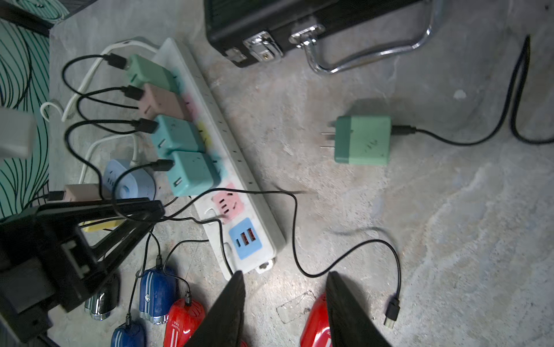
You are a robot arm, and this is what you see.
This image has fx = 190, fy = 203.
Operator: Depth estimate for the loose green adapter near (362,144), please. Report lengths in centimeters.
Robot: About 17.2 cm.
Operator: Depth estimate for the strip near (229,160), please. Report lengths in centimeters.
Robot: About 22.5 cm.
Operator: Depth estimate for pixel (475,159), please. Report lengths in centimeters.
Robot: About 16.3 cm.
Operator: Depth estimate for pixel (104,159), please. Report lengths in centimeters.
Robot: About 37.5 cm.
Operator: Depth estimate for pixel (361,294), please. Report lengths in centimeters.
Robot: About 19.6 cm.
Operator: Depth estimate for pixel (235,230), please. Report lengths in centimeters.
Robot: About 22.1 cm.
